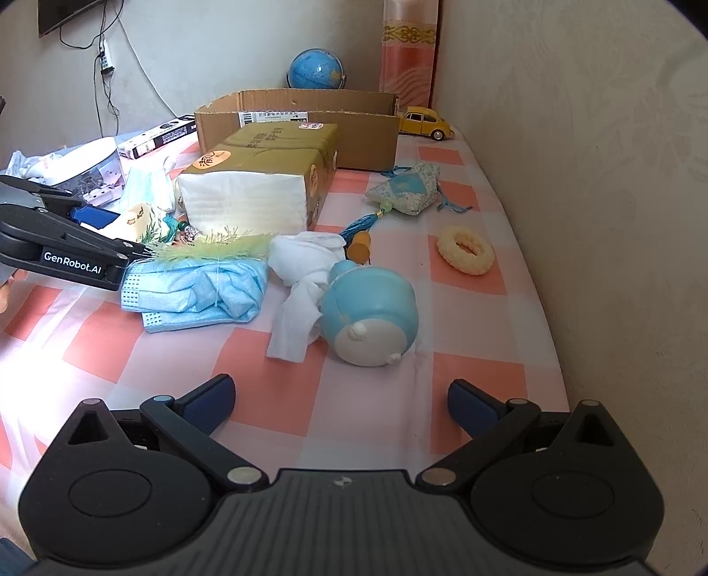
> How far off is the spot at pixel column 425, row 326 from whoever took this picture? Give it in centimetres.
Approximately 18.2 centimetres.
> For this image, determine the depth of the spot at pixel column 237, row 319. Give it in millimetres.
Approximately 176 millimetres.
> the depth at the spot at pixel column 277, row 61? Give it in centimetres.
Approximately 103.8 centimetres.
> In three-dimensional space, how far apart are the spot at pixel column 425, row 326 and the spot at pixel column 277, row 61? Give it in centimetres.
Approximately 134.3 centimetres.
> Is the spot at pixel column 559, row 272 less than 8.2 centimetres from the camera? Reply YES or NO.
NO.
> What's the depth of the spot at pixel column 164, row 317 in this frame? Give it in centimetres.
Approximately 16.5 centimetres.
